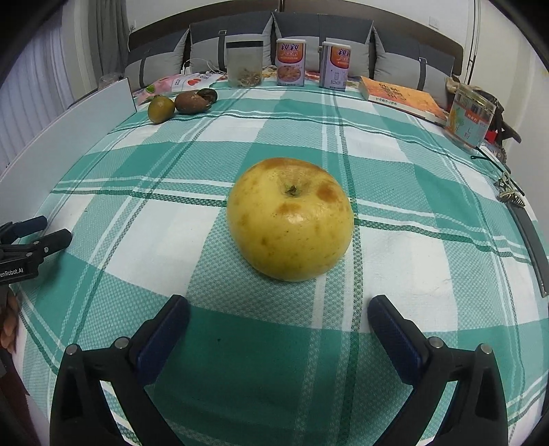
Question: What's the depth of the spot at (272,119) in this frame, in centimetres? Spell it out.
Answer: Twenty-five centimetres.

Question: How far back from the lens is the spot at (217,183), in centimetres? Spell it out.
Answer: Seventeen centimetres.

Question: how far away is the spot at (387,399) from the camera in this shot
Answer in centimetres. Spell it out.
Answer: Seven centimetres.

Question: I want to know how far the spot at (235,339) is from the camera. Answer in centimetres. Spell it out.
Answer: Ten centimetres.

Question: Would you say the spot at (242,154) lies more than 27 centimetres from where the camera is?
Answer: No.

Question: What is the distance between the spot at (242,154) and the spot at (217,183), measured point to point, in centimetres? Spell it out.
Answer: Five centimetres.

